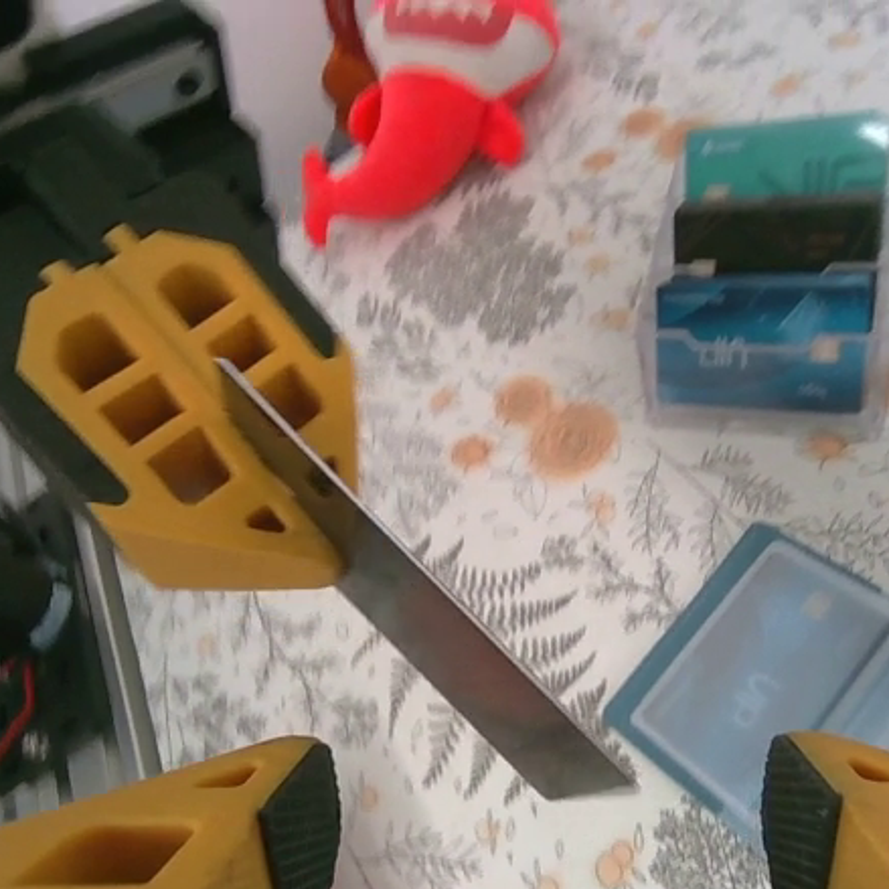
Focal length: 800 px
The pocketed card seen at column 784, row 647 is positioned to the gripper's right.
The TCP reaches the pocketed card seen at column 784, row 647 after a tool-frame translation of 8.9 cm right, 11.5 cm down and 17.3 cm forward.
